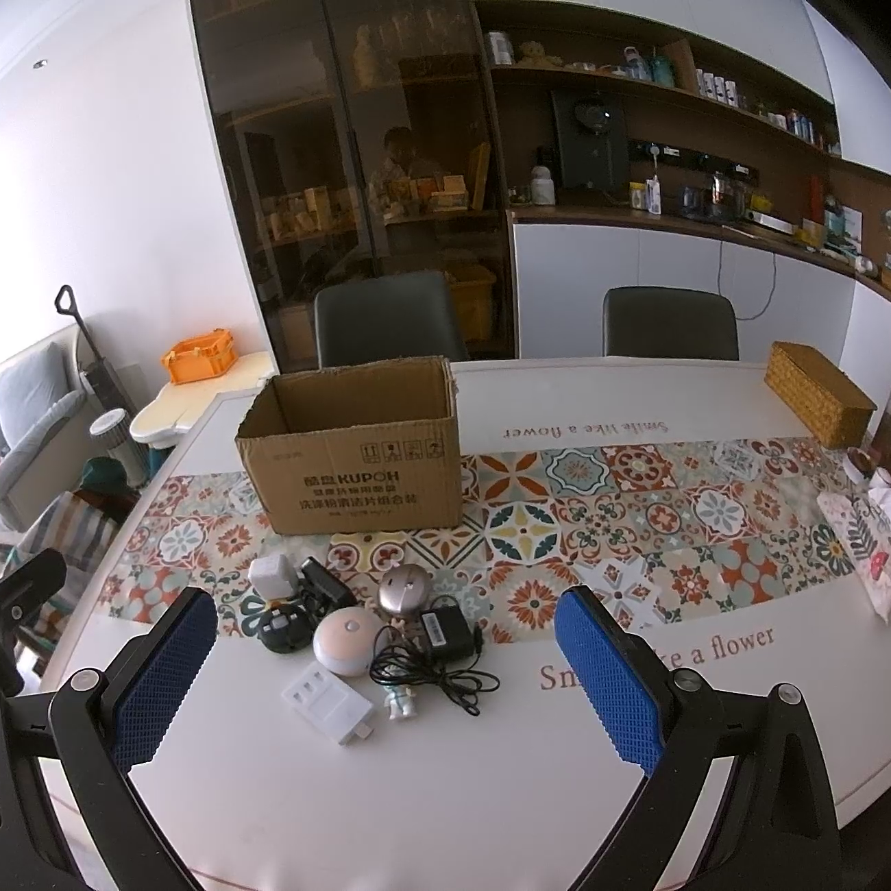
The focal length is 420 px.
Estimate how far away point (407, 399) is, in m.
0.54
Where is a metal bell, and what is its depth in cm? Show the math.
Location: (405, 593)
Edge pixels: (381, 579), (427, 602)
Apparent size = √((427 - 381)² + (602 - 579)²) = 51 px
Physical size ≈ 5.1 cm
Distance = focal length × physical size / apparent size = 420 × 5.1 / 51 = 42.0 cm
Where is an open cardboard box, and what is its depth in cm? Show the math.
Location: (356, 453)
Edge pixels: (239, 455), (458, 440)
Apparent size = √((458 - 239)² + (455 - 440)²) = 220 px
Physical size ≈ 23.0 cm
Distance = focal length × physical size / apparent size = 420 × 23.0 / 220 = 43.9 cm
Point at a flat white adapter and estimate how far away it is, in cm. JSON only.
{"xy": [328, 706], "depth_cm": 32.6}
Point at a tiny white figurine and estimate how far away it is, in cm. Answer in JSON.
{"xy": [400, 703], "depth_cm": 32.0}
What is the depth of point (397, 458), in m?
0.42
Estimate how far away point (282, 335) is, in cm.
144.7
